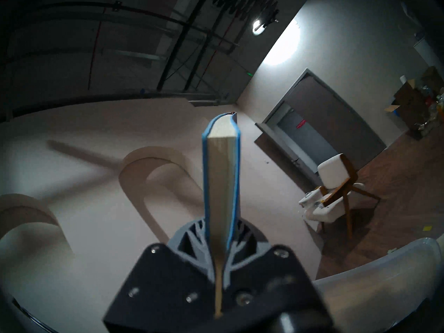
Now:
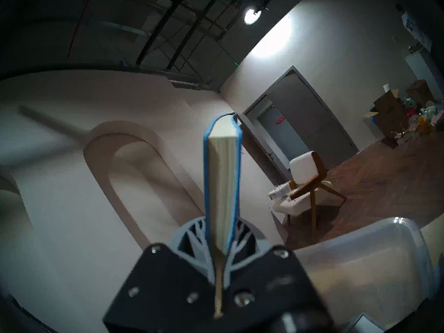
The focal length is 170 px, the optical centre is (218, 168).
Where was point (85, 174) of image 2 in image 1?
[123, 200]
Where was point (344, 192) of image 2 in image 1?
[377, 192]
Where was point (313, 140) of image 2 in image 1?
[338, 140]
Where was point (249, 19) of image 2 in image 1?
[257, 31]
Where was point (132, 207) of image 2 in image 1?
[168, 228]
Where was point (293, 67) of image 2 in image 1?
[307, 70]
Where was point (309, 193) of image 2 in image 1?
[342, 198]
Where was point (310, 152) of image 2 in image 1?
[339, 155]
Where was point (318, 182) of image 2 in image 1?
[350, 185]
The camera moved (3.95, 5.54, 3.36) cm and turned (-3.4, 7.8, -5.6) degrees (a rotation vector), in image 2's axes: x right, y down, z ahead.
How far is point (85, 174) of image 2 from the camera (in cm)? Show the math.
Match in image 1: (123, 200)
Lens distortion: too large to triangulate
Depth by eye ~ 109.8 cm
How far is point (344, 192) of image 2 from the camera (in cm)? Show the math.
Match in image 1: (377, 192)
Lens distortion: too large to triangulate
Depth by eye ~ 218.3 cm
